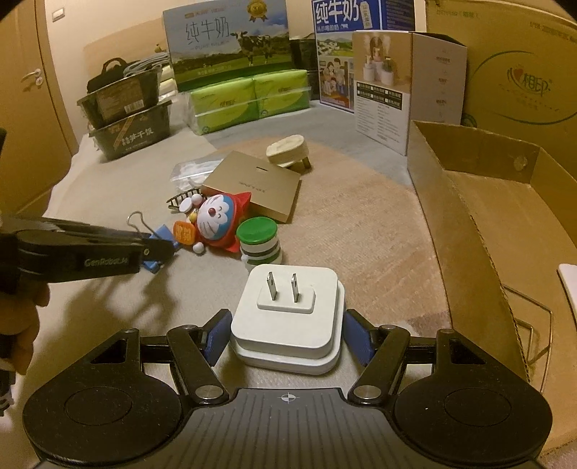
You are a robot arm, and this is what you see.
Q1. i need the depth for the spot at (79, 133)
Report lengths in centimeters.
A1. 115.5 centimeters

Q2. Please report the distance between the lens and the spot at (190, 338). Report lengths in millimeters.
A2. 85 millimeters

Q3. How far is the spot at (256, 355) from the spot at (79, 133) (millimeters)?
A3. 1785 millimeters

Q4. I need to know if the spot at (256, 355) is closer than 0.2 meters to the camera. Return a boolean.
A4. true

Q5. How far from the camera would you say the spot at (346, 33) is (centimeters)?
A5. 39.5 centimeters

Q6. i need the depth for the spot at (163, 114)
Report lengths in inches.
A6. 19.3 inches

